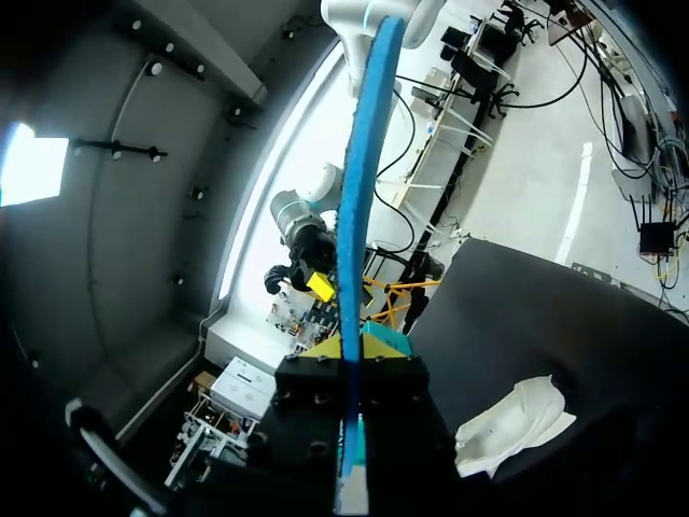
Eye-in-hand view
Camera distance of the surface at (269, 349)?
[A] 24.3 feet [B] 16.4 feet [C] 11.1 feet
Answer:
[C]
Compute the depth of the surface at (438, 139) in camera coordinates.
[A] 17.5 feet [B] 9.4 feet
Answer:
[B]
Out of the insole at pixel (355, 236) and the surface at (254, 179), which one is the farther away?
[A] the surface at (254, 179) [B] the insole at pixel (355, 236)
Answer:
[A]
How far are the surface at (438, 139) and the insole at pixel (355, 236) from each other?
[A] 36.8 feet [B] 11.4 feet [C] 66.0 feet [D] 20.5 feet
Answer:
[B]
